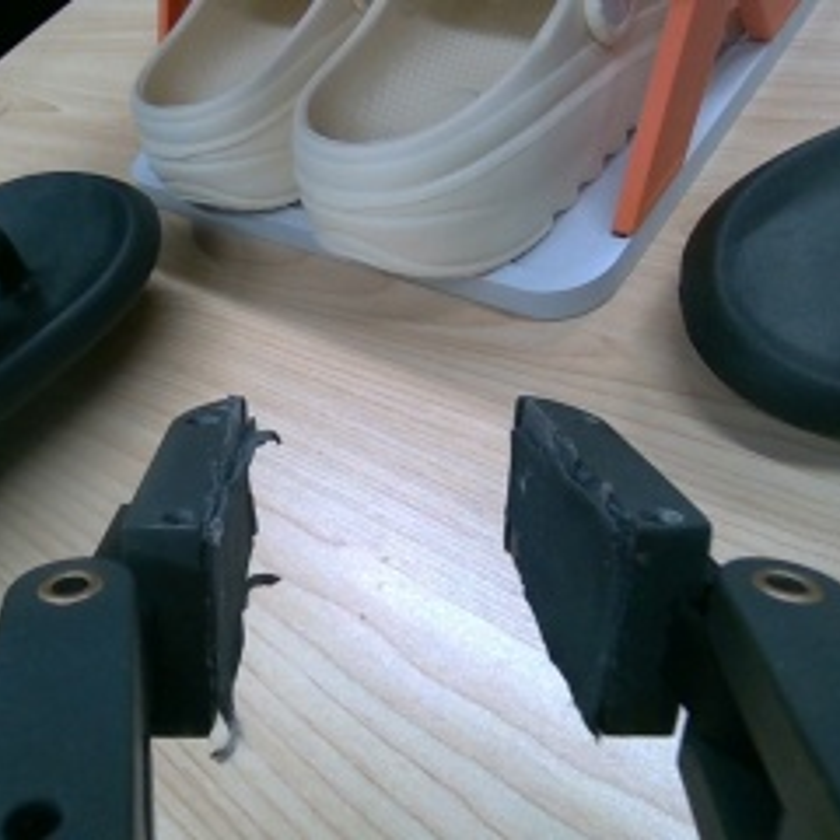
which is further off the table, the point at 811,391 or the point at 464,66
The point at 464,66 is higher.
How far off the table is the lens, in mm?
It's 189 millimeters up.
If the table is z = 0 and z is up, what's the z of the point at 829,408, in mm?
It's 17 millimeters up.
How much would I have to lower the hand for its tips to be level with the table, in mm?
I'd estimate 98 millimeters.
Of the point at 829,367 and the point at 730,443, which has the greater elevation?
The point at 829,367 is higher.
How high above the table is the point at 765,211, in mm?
It's 24 millimeters up.
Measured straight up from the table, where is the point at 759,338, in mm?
Its height is 23 millimeters.
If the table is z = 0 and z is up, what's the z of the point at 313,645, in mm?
It's 0 millimeters up.
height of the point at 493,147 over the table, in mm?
It's 54 millimeters up.
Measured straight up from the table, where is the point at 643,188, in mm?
Its height is 26 millimeters.
